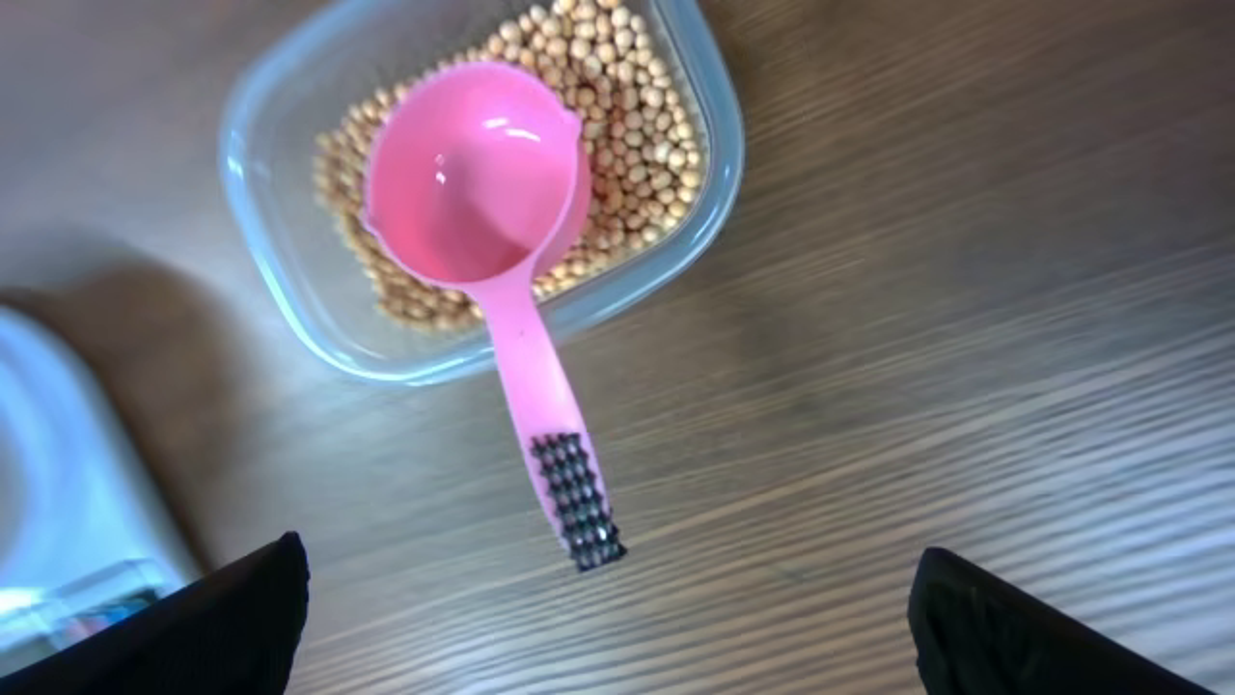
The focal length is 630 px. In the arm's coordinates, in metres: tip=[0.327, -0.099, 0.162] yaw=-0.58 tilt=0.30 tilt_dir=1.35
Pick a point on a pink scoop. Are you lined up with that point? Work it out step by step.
Pink scoop: pixel (477, 192)
Where the gripper would land: (656, 369)
Gap right in the picture ≈ -0.062 m
Gap up in the picture ≈ 0.069 m
Picture right, in the arm's axes = (cos(yaw), sin(yaw)) = (cos(-0.58), sin(-0.58)) = (0.836, -0.548)
Picture up, in the arm's axes = (-sin(yaw), cos(yaw)) = (0.548, 0.836)
Move = gap right * picture right + gap up * picture up = -0.062 * (0.836, -0.548) + 0.069 * (0.548, 0.836) = (-0.014, 0.092) m
Goal = tip + move = (0.327, -0.099) + (-0.014, 0.092) = (0.313, -0.007) m
Distance to move = sqrt((-0.014)^2 + 0.092^2) = 0.093 m
Lined up (within 0.02 m)? 0.093 >= 0.02, so no
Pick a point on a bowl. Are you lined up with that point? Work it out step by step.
Bowl: pixel (371, 41)
Where the gripper would land: (656, 369)
Gap right in the picture ≈ -0.091 m
Gap up in the picture ≈ 0.115 m
Picture right, in the arm's axes = (cos(yaw), sin(yaw)) = (cos(-0.58), sin(-0.58)) = (0.836, -0.548)
Picture up, in the arm's axes = (-sin(yaw), cos(yaw)) = (0.548, 0.836)
Move = gap right * picture right + gap up * picture up = -0.091 * (0.836, -0.548) + 0.115 * (0.548, 0.836) = (-0.013, 0.146) m
Goal = tip + move = (0.327, -0.099) + (-0.013, 0.146) = (0.314, 0.047) m
Distance to move = sqrt((-0.013)^2 + 0.146^2) = 0.147 m
Lined up (within 0.02 m)? 0.147 >= 0.02, so no
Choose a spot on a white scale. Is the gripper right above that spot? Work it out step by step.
White scale: pixel (97, 558)
Where the gripper would land: (656, 369)
Gap right in the picture ≈ -0.272 m
Gap up in the picture ≈ -0.100 m
Picture right, in the arm's axes = (cos(yaw), sin(yaw)) = (cos(-0.58), sin(-0.58)) = (0.836, -0.548)
Picture up, in the arm's axes = (-sin(yaw), cos(yaw)) = (0.548, 0.836)
Move = gap right * picture right + gap up * picture up = -0.272 * (0.836, -0.548) + (-0.100) * (0.548, 0.836) = (-0.282, 0.065) m
Goal = tip + move = (0.327, -0.099) + (-0.282, 0.065) = (0.045, -0.034) m
Distance to move = sqrt((-0.282)^2 + 0.065^2) = 0.289 m
Lined up (within 0.02 m)? 0.289 >= 0.02, so no
